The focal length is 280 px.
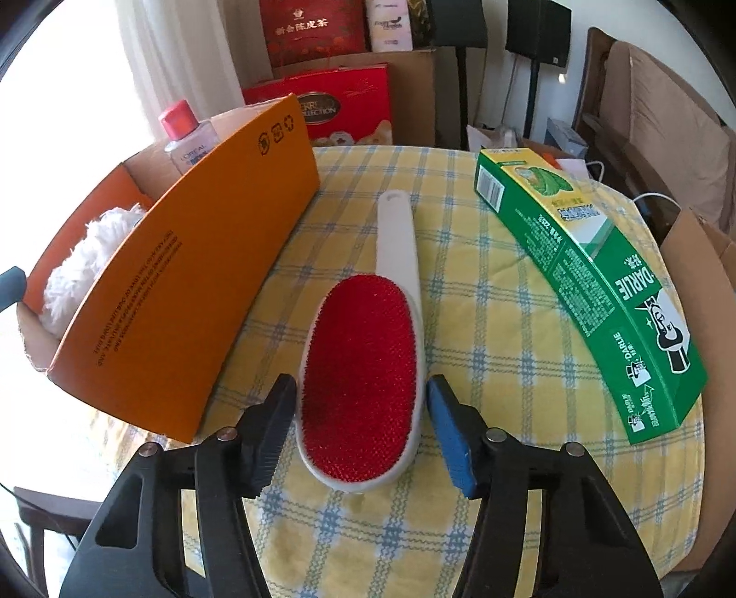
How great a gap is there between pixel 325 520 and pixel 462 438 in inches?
3.15

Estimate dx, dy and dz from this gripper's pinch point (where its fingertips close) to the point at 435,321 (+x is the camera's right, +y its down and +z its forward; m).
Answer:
(0.041, -0.027, 0.027)

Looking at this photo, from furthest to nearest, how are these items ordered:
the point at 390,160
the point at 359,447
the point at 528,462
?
the point at 390,160 > the point at 359,447 > the point at 528,462

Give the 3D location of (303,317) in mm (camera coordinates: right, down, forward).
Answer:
(-34, 7, 169)

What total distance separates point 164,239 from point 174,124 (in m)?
0.14

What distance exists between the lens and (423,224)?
8.00 inches

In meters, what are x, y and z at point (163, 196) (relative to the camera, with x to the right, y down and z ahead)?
(-0.086, -0.048, 0.095)

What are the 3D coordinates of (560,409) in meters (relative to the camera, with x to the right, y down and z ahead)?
(0.106, 0.055, 0.116)

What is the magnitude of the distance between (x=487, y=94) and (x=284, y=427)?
1.05m

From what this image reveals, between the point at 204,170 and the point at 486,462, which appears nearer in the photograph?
the point at 486,462

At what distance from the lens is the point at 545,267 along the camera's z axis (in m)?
0.16

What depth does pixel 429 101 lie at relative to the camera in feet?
1.69

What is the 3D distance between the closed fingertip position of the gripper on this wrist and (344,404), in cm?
2.2

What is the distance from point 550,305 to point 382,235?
11.9 centimetres

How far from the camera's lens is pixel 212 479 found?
55 millimetres

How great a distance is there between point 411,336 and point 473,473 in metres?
0.07

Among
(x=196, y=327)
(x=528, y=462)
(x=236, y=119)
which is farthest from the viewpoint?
(x=236, y=119)

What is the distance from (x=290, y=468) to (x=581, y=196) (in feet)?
0.82

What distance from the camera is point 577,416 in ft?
0.36

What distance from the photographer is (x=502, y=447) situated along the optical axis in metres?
0.07

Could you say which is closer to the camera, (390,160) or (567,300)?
(567,300)

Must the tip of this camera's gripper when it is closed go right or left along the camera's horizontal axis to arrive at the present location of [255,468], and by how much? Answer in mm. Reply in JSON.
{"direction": "left", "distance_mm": 31}

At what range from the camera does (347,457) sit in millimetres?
97

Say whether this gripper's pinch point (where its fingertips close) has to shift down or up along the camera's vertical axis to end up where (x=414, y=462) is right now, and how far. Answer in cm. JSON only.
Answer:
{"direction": "down", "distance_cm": 3.6}

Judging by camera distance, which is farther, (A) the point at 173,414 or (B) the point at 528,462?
(A) the point at 173,414

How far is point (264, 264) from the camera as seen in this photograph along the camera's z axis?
0.18 metres

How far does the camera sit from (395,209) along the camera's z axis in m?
0.19
